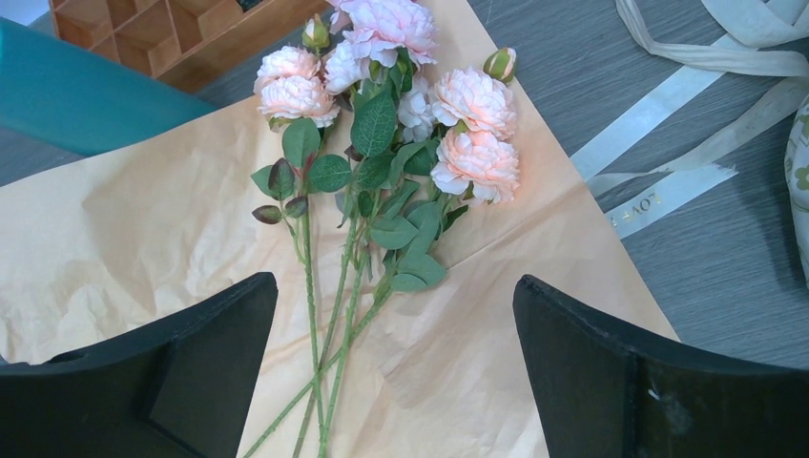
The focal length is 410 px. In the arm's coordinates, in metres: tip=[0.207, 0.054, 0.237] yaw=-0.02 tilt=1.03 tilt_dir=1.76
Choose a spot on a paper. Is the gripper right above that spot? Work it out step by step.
Paper: at (133, 236)
Spot straight below the gripper: (477, 283)
Error right in the image ≈ -0.307 m
Error up in the image ≈ 0.044 m
Image right, in the arm's axes = (cos(yaw), sin(yaw)) = (cos(-0.02), sin(-0.02)) = (1.000, -0.020)
Image up, in the arm's axes = (-sin(yaw), cos(yaw)) = (0.020, 1.000)
Move = error right · image right + error up · image up = -0.307 · (1.000, -0.020) + 0.044 · (0.020, 1.000) = (-0.306, 0.050) m
Goal = tip + move = (0.207, 0.054) + (-0.306, 0.050) = (-0.099, 0.104) m
Length of the move = √((-0.306)² + 0.050²) = 0.310 m
Lined up (within 0.02 m)? 0.310 ≥ 0.02, so no
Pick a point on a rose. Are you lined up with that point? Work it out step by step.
Rose: at (479, 161)
Spot straight below the gripper: (477, 283)
Error right in the image ≈ 0.010 m
Error up in the image ≈ 0.091 m
Image right, in the arm's axes = (cos(yaw), sin(yaw)) = (cos(-0.02), sin(-0.02)) = (1.000, -0.020)
Image up, in the arm's axes = (-sin(yaw), cos(yaw)) = (0.020, 1.000)
Move = error right · image right + error up · image up = 0.010 · (1.000, -0.020) + 0.091 · (0.020, 1.000) = (0.012, 0.091) m
Goal = tip + move = (0.207, 0.054) + (0.012, 0.091) = (0.219, 0.145) m
Length of the move = √(0.012² + 0.091²) = 0.092 m
Lined up (within 0.02 m)? 0.092 ≥ 0.02, so no
